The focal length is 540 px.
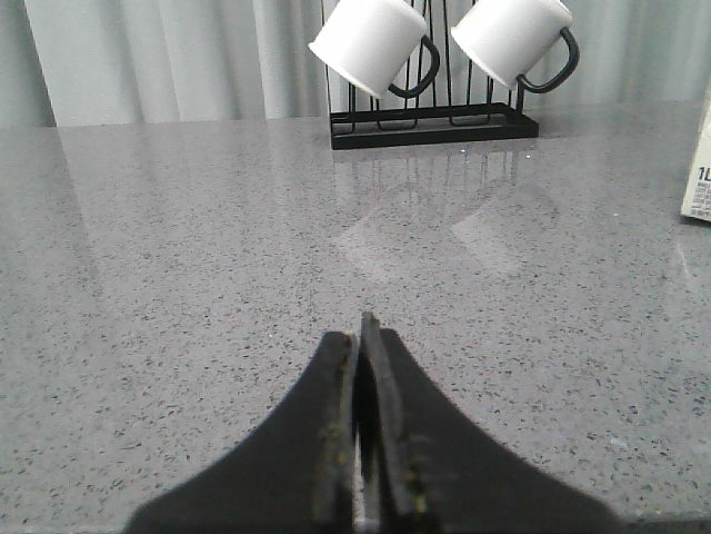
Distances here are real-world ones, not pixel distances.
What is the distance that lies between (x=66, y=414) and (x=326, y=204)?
254 millimetres

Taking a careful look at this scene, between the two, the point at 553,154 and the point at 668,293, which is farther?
the point at 553,154

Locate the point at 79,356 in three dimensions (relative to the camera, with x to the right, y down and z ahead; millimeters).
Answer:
(-134, 55, 265)

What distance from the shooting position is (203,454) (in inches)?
8.07

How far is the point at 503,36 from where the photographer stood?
0.525 metres

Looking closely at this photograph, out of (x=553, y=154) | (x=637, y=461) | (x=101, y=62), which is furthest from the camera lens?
(x=101, y=62)

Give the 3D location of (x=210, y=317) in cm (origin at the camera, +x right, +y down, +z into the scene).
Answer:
(-7.8, 4.0, 29.1)

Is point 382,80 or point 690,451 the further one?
point 382,80

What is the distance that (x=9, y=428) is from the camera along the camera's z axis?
22.2 centimetres

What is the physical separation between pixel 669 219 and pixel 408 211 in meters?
0.180

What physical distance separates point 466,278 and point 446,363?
8.1cm

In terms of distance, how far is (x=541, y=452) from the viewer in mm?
198

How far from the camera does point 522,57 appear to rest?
541 mm

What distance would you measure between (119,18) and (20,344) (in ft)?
1.873

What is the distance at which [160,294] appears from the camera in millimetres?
318

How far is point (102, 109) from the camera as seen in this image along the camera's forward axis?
0.753 m

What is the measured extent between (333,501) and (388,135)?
542mm

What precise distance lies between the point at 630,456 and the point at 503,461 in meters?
0.155

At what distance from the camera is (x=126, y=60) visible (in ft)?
2.410

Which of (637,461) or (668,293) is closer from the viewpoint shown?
(637,461)

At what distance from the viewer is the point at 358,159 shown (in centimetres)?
54.9

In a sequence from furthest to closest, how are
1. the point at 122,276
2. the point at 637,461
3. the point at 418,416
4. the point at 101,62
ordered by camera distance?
the point at 101,62 → the point at 122,276 → the point at 637,461 → the point at 418,416

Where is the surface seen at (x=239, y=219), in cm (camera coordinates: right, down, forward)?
(-9.0, -1.7, 41.7)
